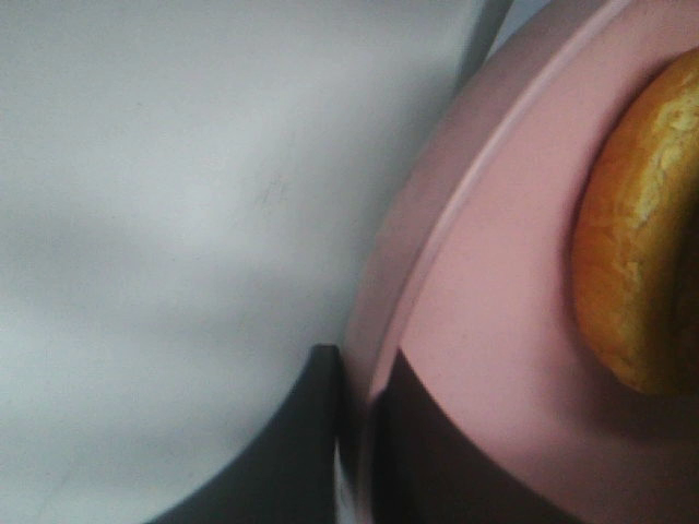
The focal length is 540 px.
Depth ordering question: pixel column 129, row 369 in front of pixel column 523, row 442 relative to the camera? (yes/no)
No.

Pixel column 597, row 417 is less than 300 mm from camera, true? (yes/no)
Yes.

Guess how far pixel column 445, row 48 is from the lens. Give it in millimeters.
233 mm.

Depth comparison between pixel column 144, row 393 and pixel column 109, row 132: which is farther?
Pixel column 144, row 393.

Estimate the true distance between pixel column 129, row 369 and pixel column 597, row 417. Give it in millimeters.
159 mm.

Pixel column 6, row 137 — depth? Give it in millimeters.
162 mm.

